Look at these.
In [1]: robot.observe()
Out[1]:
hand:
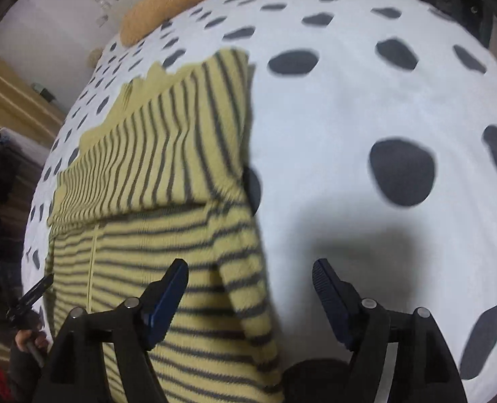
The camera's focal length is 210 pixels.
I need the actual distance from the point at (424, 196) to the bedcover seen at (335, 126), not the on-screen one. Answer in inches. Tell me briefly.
The distance is about 3.5 inches.
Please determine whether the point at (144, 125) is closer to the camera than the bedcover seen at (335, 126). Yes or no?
no
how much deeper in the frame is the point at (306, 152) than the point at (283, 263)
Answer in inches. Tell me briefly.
0.9 inches, approximately.
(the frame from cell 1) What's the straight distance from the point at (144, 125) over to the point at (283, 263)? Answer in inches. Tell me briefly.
Roughly 8.9 inches.
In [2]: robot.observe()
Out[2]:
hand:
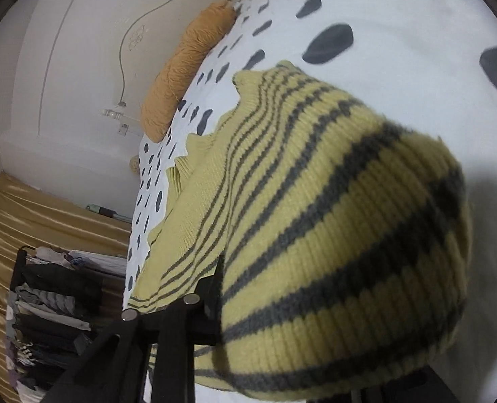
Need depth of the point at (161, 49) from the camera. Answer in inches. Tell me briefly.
Around 46.6 inches.
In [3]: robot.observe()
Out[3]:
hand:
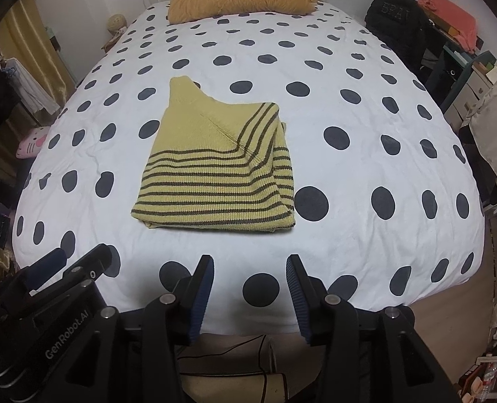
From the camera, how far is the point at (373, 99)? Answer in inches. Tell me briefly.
Approximately 17.6 inches.
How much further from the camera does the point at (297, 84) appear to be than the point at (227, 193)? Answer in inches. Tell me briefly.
It's 6.1 inches deeper.
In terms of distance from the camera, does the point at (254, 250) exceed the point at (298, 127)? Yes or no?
no
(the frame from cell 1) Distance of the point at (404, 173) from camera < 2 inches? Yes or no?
no
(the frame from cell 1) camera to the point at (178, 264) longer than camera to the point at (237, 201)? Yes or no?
no
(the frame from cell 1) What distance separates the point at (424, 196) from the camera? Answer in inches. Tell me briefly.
The point at (424, 196) sits about 4.2 inches away.
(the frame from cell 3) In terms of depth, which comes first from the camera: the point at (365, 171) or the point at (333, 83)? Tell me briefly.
Looks like the point at (365, 171).
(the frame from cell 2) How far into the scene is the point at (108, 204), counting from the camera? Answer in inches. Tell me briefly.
Close to 74.3 inches.
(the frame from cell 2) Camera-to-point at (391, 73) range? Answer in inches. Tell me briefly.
Roughly 3.5 inches from the viewpoint.
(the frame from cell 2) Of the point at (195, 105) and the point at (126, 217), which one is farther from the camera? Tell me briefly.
My answer is the point at (126, 217).
